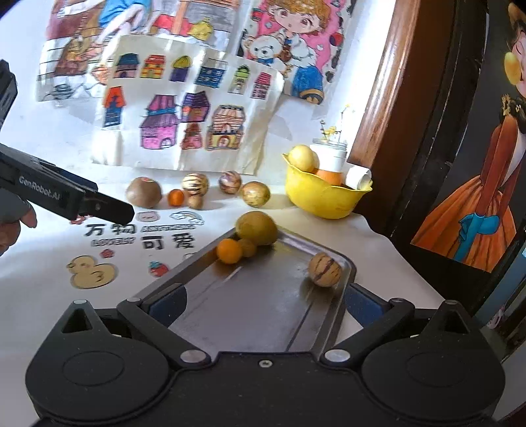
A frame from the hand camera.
Seen from the reverse side of a transparent slide of this photo, which side of the small brown nut-like fruit at x=143, y=191 is the pale round fruit at x=324, y=270 on: left or right?
Left
Would a gripper moving from the small brown nut-like fruit at x=143, y=191 to the large yellow-green fruit at x=254, y=226 need to go rightward in the frame?
Yes
If this image were projected onto a thin screen and watched from in front of the screen, would the pale round fruit at x=324, y=270 appear to the right or left of the small orange at x=229, y=251?
Right
